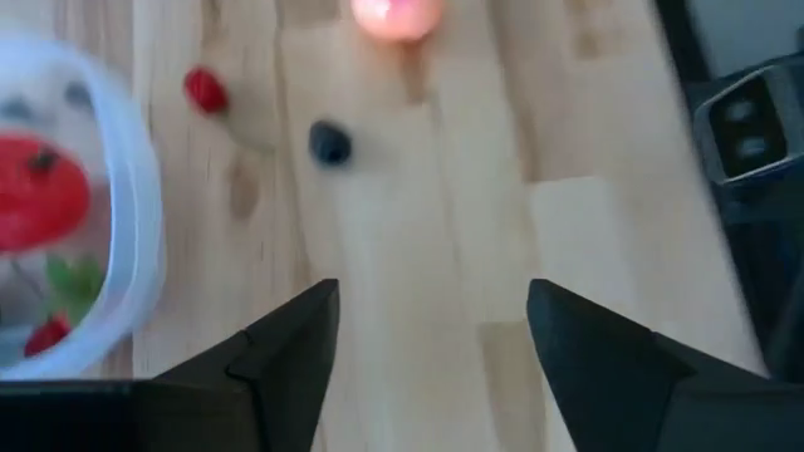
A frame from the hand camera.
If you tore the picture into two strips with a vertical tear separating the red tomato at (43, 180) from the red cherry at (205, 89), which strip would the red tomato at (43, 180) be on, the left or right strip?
Left.
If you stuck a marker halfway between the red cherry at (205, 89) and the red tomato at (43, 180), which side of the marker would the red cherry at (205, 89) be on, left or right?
Right.
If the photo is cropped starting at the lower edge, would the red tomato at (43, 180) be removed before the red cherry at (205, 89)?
Yes.
